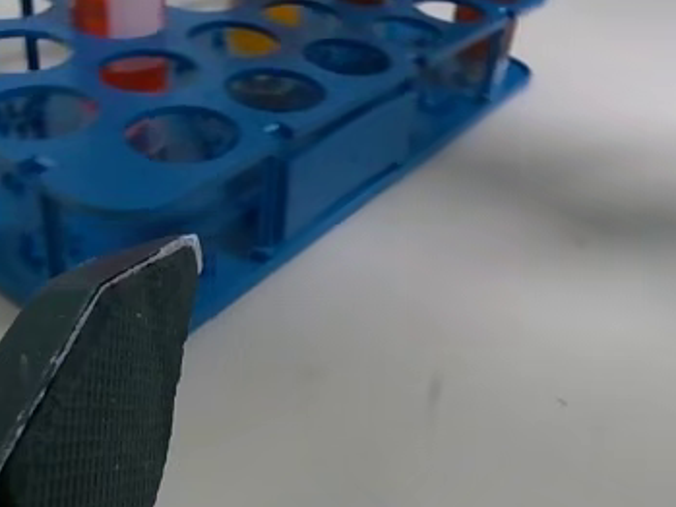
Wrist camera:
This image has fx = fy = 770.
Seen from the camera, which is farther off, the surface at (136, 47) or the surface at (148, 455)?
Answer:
the surface at (136, 47)
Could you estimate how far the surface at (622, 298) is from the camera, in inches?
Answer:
around 8.7 inches
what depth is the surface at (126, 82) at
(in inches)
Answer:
around 8.8 inches
